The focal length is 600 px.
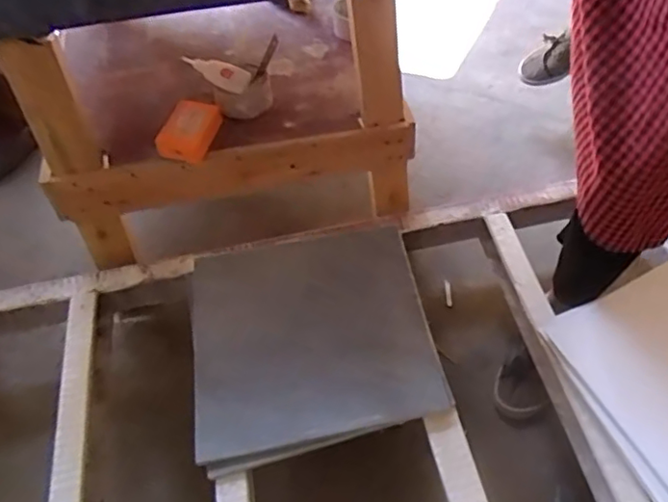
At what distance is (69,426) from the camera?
2.558 ft

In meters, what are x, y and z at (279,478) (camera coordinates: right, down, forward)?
(-0.072, 0.319, 0.869)

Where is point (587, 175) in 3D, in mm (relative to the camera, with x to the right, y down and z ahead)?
(290, -85, 652)

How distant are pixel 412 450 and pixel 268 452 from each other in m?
0.24

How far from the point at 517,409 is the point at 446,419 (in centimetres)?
20.5

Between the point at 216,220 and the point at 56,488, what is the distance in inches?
25.24

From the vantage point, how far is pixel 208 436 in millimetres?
744

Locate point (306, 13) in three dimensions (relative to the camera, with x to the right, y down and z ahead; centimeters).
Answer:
(-4.4, -41.4, 104.5)

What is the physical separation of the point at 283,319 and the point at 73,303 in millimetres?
307

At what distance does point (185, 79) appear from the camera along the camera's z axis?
0.96 metres

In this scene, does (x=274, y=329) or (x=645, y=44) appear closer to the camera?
(x=645, y=44)

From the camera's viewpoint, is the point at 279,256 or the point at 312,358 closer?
the point at 312,358

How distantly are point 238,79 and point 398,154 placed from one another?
0.26 m

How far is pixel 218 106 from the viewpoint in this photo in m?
0.88

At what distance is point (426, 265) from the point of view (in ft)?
3.49

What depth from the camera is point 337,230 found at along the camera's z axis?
0.92 m

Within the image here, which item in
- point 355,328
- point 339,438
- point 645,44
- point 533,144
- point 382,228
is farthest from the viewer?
point 533,144

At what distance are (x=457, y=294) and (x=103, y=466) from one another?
601mm

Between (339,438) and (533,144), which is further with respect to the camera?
(533,144)

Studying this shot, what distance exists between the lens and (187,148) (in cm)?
84.3

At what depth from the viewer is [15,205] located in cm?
124.0

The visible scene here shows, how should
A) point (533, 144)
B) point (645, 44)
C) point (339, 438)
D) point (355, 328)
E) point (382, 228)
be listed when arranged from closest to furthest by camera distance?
point (645, 44) < point (339, 438) < point (355, 328) < point (382, 228) < point (533, 144)

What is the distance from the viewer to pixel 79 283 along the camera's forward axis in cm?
92.5
